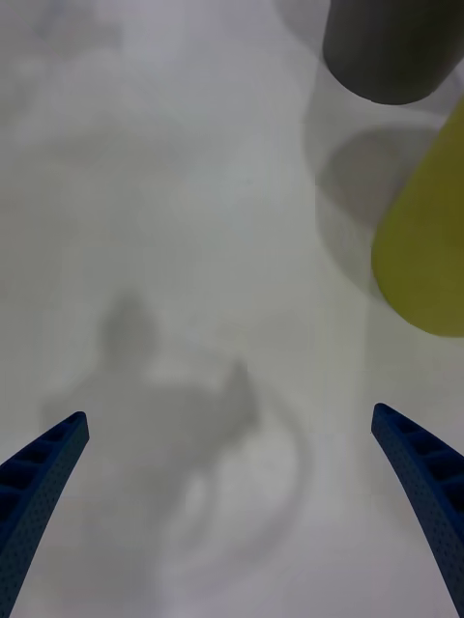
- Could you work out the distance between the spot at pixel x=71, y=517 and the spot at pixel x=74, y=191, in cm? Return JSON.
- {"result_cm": 30.5}
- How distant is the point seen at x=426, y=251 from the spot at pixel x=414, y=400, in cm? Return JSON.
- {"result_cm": 14.6}
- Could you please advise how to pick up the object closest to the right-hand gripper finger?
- Grip gently around its rounded sides.
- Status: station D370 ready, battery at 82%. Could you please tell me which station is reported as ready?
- D370
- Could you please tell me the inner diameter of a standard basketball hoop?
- 18 inches (about 46 cm).
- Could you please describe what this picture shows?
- A pale surface with soft shadows is seen between two dark blue gripper fingers, with a yellow-green rounded object and a dark gray one partly in view at the upper right.
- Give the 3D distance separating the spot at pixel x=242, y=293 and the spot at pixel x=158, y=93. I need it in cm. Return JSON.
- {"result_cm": 25.3}
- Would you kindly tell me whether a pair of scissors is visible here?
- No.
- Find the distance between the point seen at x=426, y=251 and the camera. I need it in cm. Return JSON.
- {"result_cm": 28.6}
